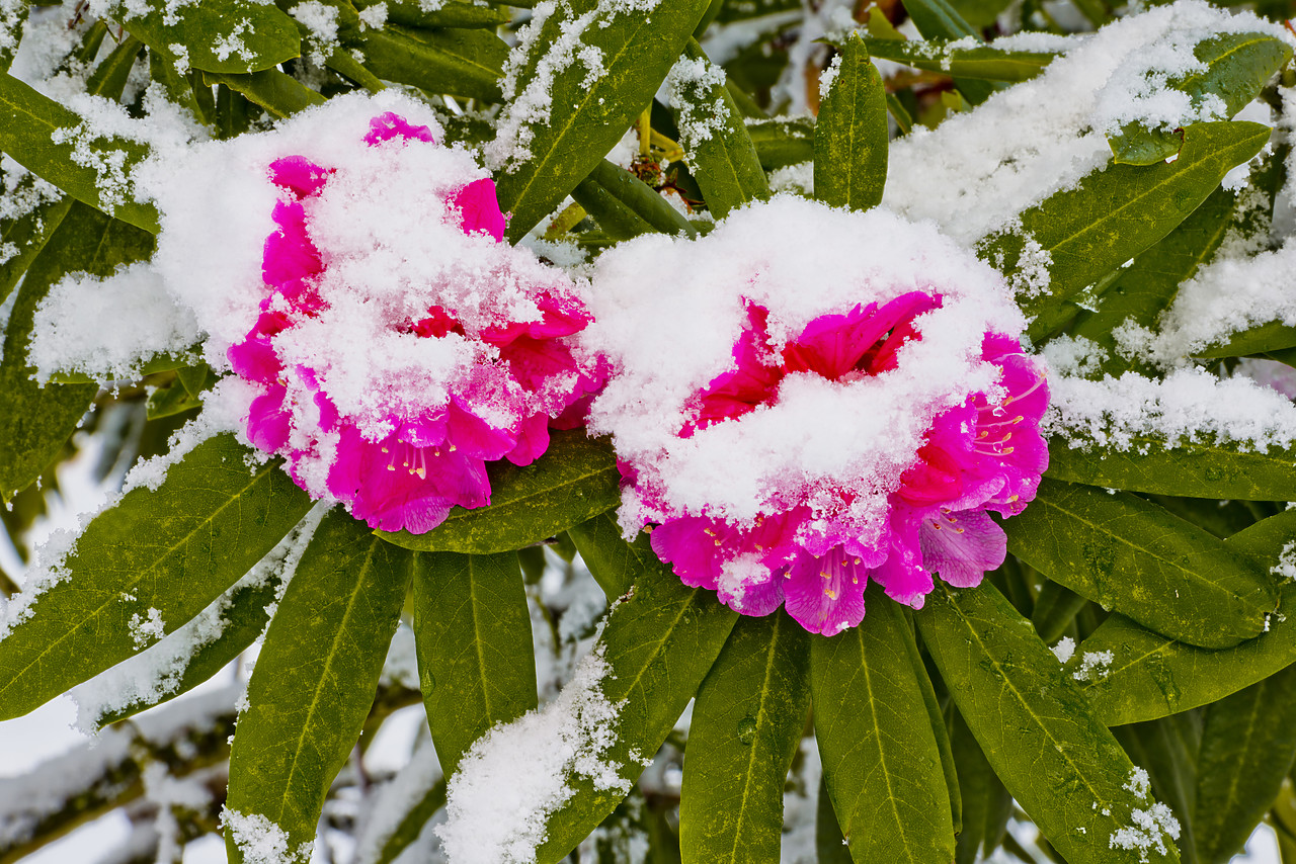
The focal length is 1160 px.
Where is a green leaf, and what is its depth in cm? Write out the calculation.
Location: (1115, 218)
Opposite edges: (1008, 275), (1260, 124)
Size in pixels = sqrt((1260 - 1008)^2 + (275 - 124)^2) = 294 px
Actual size: about 9.6 cm
Distance from the camera = focal length * actual size / size in pixels = 1160 * 9.6 / 294 = 37.9 cm
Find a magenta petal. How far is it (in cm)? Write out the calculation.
Location: (826, 592)
Opposite edges: (785, 595), (864, 590)
Size in pixels = sqrt((864 - 785)^2 + (595 - 590)^2) = 79 px
Actual size: about 2.5 cm
Distance from the camera = focal length * actual size / size in pixels = 1160 * 2.5 / 79 = 36.7 cm
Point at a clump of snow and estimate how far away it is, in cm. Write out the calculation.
Location: (808, 408)
Opposite edges: (593, 405), (1009, 304)
Size in pixels = sqrt((1009 - 593)^2 + (405 - 304)^2) = 428 px
Actual size: about 13.1 cm
Distance from the camera = focal length * actual size / size in pixels = 1160 * 13.1 / 428 = 35.5 cm
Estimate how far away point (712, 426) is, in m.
0.351
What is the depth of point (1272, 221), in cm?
45.5
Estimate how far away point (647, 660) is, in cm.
39.3
